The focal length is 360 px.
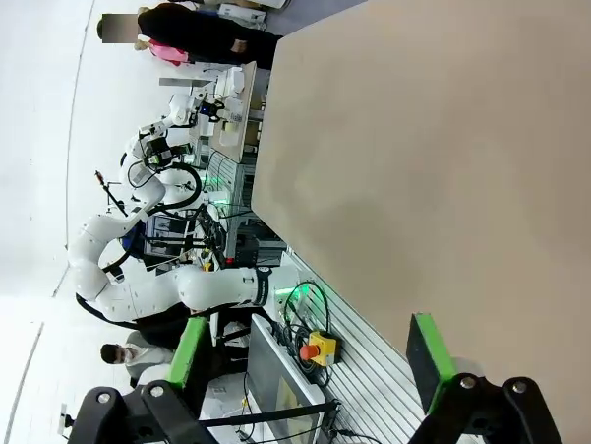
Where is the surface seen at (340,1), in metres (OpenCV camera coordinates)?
(0.346, -1.703, 2.383)

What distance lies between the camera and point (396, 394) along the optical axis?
0.699m

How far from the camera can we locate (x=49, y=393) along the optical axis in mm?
2220

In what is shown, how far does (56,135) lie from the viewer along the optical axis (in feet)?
14.089

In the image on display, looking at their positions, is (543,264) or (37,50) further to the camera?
(37,50)

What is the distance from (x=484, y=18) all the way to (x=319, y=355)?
83.8 centimetres

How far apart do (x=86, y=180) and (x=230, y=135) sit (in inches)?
144.92

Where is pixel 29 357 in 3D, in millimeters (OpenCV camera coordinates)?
(-2580, 1307, 2595)

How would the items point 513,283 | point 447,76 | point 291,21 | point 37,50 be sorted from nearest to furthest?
point 513,283 < point 447,76 < point 291,21 < point 37,50

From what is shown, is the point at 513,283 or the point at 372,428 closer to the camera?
the point at 513,283

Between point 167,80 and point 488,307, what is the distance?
2318 millimetres

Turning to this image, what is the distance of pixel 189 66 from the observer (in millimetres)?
4748

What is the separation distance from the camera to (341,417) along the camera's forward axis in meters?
0.889

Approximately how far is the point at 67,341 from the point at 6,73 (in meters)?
4.041

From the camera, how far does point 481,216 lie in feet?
1.311

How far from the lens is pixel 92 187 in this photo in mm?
4676

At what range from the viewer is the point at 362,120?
2.117 ft

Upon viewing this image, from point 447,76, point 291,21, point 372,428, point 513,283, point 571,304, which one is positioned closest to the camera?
point 571,304

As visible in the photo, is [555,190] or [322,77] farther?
[322,77]

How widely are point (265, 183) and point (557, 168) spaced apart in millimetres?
911

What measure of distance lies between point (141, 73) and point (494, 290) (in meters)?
5.371

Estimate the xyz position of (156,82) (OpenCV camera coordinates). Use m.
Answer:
(-2.025, -2.040, 4.678)

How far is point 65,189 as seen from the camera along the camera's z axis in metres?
4.519
